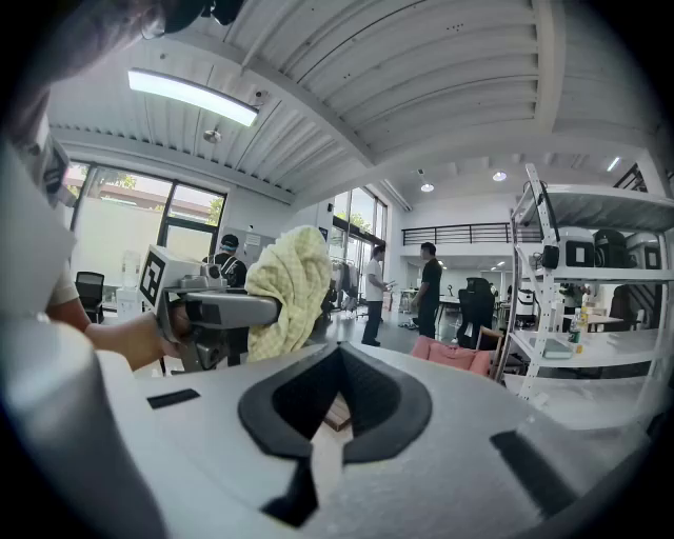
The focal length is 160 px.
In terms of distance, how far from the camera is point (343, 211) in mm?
4921

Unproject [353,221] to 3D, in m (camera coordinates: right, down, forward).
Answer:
(0.507, -1.506, 5.293)

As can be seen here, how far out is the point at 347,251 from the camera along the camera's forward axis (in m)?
5.051

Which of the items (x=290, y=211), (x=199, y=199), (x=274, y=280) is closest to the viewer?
(x=274, y=280)

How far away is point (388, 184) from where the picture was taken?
5694 millimetres

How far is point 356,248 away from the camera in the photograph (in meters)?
5.504

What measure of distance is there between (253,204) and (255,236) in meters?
0.827

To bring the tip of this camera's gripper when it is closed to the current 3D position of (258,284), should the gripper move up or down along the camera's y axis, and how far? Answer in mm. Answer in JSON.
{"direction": "up", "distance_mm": 34}

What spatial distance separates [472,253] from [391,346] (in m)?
5.648

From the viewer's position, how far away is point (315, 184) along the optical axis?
101.31 inches

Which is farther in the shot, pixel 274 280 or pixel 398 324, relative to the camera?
pixel 398 324

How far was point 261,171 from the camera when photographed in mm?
2285

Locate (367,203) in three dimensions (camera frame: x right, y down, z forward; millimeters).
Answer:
(1115, -2426, 5929)

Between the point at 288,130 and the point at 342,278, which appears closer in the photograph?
the point at 288,130

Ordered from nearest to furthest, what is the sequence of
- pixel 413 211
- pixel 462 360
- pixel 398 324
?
pixel 462 360 → pixel 398 324 → pixel 413 211

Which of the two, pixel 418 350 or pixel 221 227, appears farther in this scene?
pixel 221 227

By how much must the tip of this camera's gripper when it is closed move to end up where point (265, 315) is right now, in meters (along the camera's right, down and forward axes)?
(-0.059, -0.008, 0.028)

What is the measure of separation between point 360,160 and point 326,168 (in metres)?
0.691

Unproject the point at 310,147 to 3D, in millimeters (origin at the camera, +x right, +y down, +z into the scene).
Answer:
(-367, -1533, 1777)

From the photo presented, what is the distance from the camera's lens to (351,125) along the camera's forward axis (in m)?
1.391

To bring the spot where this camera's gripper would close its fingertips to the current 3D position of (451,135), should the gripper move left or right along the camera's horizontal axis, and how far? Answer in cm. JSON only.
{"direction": "right", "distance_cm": 114.7}

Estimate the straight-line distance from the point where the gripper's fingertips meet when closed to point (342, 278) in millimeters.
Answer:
3975

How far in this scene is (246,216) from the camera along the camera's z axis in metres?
2.586

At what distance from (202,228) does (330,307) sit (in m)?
3.316

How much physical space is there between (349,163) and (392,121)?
88.5cm

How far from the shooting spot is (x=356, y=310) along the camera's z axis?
14.615 ft

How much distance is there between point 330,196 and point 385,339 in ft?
9.017
